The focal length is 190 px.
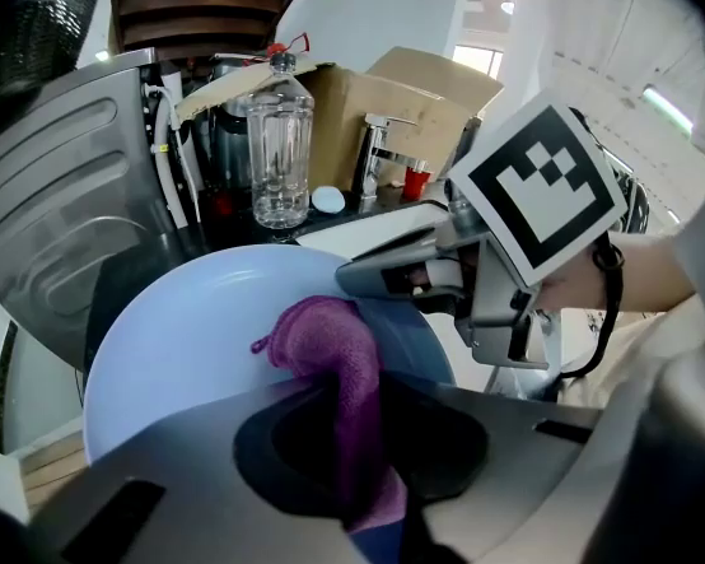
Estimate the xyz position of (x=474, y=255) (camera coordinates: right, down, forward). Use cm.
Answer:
(6.7, -1.5, 9.5)

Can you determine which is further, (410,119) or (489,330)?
(410,119)

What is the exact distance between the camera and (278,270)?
0.183m

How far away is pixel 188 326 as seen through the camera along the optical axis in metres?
0.137

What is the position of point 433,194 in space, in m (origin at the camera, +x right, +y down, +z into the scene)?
(0.254, -0.278, 0.546)

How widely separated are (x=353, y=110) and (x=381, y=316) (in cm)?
37.7

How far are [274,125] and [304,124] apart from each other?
0.040 meters

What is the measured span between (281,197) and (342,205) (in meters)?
0.116

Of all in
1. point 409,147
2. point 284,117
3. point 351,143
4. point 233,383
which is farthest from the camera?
point 409,147

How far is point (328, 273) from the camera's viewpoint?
0.613 feet

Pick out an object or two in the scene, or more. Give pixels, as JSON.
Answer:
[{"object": "purple cloth", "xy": [335, 350]}]

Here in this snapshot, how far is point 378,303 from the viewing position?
0.167m

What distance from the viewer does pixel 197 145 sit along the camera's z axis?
1053 millimetres

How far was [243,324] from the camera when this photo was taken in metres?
0.160

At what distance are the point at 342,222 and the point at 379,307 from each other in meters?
0.214

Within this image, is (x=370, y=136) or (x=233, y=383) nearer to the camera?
(x=233, y=383)

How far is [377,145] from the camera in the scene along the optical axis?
1.082 ft

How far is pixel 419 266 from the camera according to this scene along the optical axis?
0.384ft
